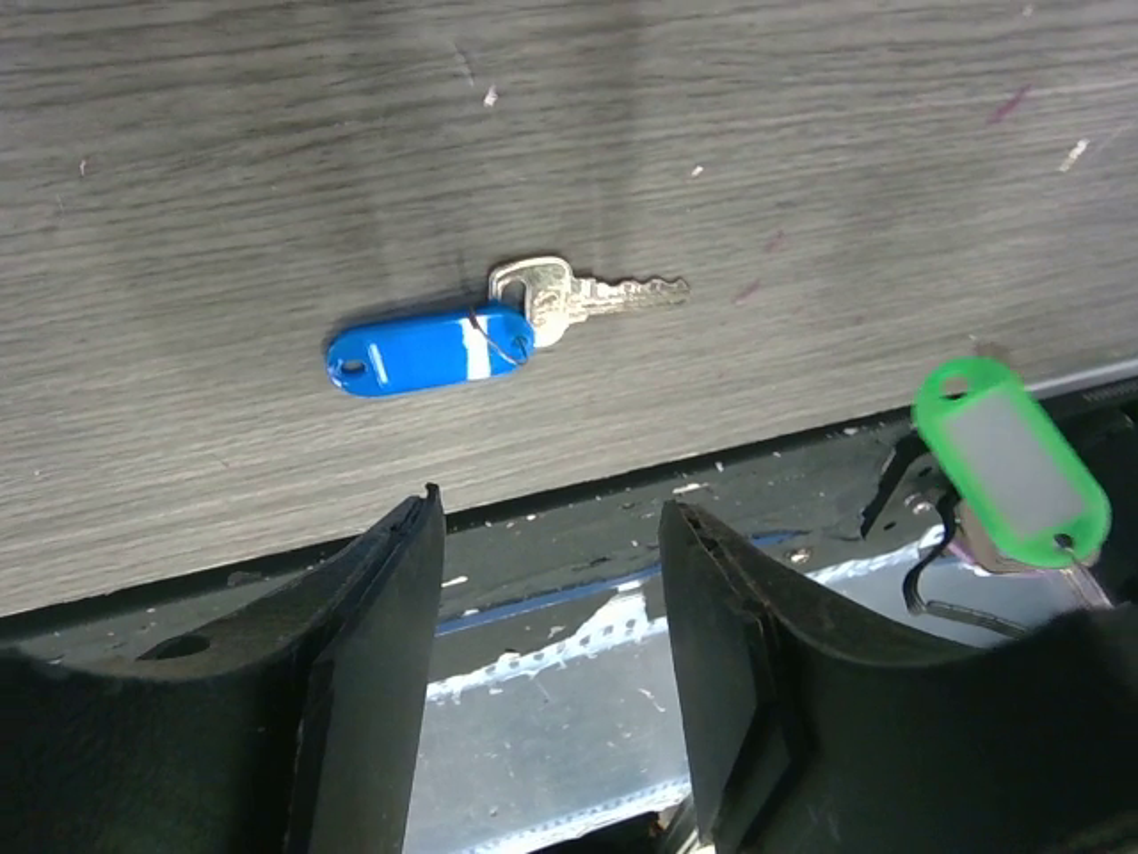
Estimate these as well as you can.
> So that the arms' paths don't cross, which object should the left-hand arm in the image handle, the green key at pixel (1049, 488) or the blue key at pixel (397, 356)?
The blue key
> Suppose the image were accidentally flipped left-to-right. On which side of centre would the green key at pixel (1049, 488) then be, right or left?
Left
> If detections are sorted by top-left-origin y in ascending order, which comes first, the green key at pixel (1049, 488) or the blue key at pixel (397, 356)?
The blue key
